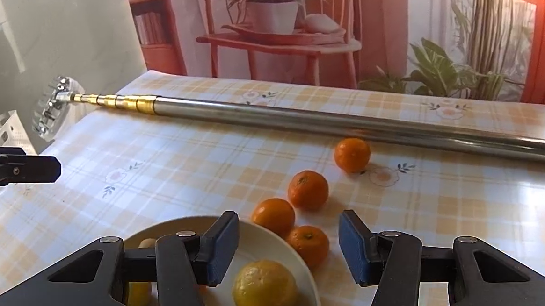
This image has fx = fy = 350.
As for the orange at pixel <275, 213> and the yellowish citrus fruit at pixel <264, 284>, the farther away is the orange.
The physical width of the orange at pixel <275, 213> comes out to 3.5cm.
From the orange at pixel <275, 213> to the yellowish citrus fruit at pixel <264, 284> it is 8.4cm.
